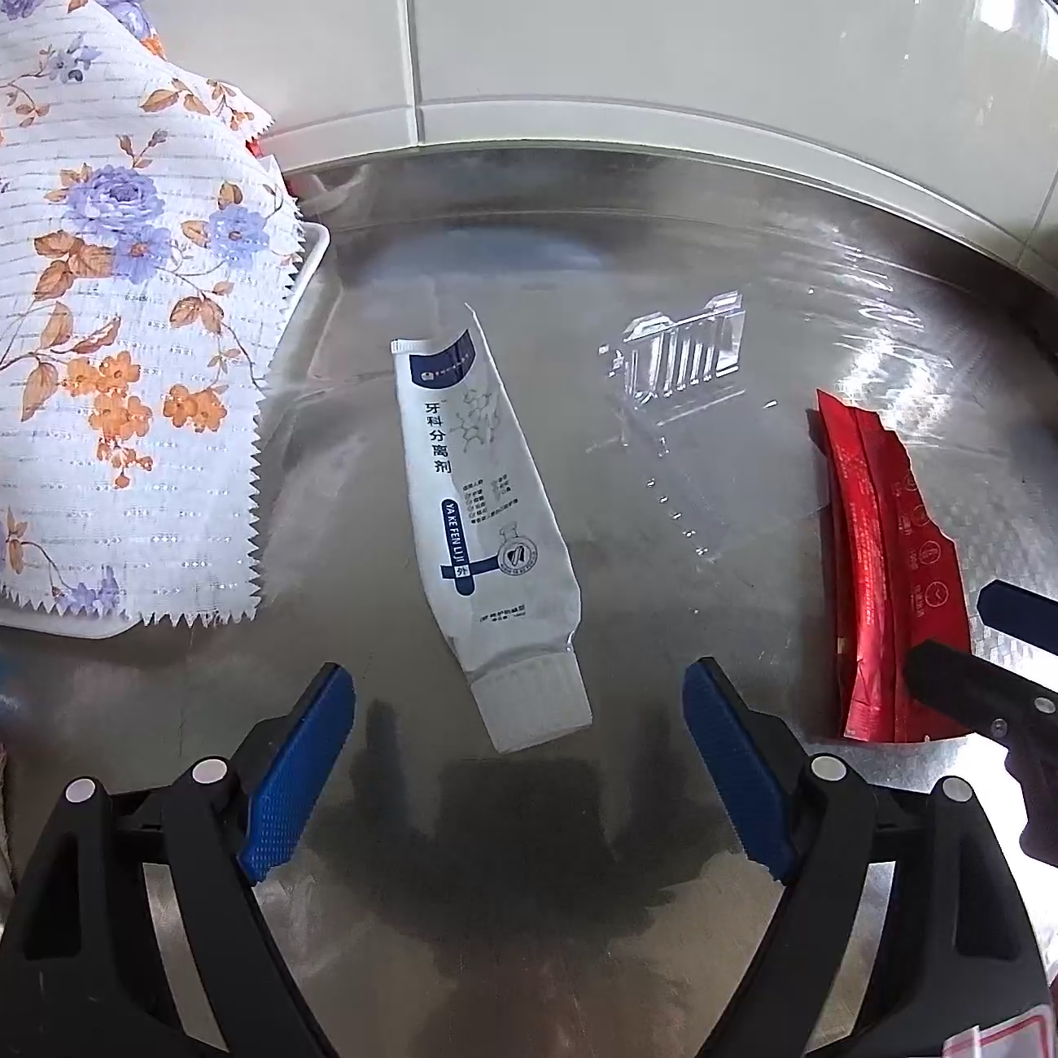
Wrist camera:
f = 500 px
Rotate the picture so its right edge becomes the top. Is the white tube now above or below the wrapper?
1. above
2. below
2.
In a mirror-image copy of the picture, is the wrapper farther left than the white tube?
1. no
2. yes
2.
